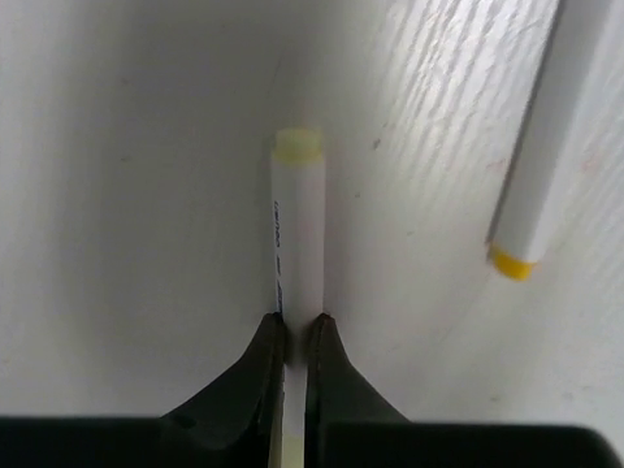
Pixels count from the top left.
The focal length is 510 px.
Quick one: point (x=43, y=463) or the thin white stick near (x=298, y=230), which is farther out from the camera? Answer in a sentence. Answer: Between the thin white stick near (x=298, y=230) and point (x=43, y=463), the more distant from the lens is the thin white stick near (x=298, y=230).
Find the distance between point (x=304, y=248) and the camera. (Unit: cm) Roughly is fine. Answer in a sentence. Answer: Measured from the camera, point (x=304, y=248) is 13 centimetres away.
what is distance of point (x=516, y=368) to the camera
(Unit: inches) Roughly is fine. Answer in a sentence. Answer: Along the camera's viewing axis, point (x=516, y=368) is 6 inches out.
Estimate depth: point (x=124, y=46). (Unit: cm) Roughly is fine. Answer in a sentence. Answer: Seen from the camera, point (x=124, y=46) lies at a depth of 12 centimetres.
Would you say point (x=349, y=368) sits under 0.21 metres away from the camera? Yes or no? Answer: Yes
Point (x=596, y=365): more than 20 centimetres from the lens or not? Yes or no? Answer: No
